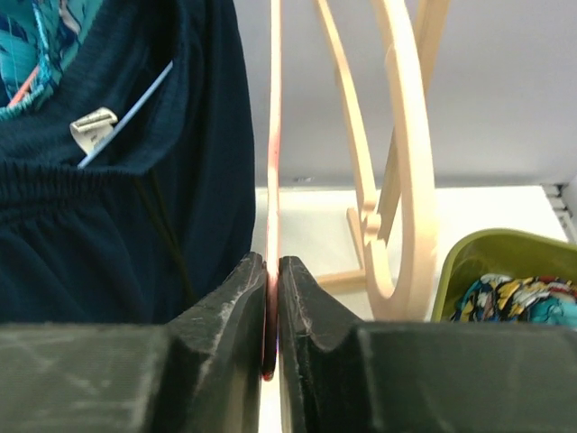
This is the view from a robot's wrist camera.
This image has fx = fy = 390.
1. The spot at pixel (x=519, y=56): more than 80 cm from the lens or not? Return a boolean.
false
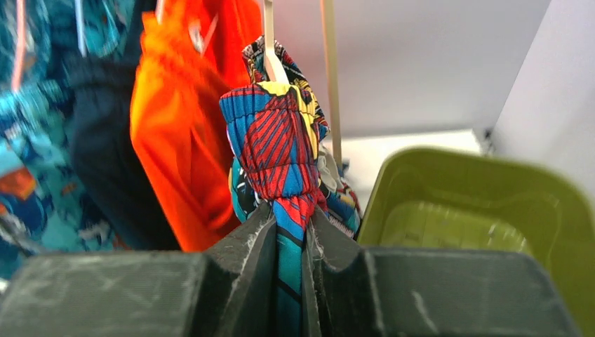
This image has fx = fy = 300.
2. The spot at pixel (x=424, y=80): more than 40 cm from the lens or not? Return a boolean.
true
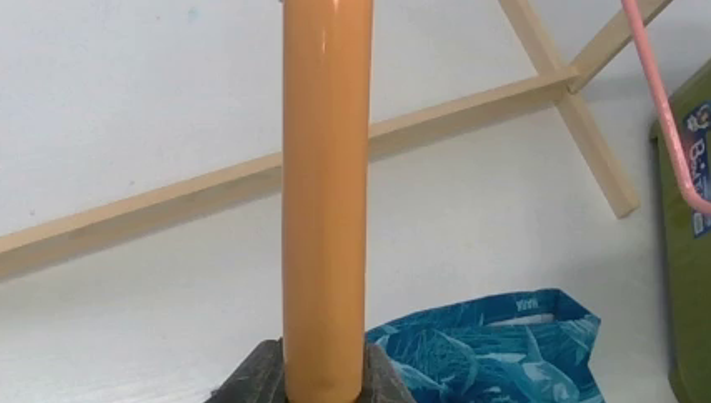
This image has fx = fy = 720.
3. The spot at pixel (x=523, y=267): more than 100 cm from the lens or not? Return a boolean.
false
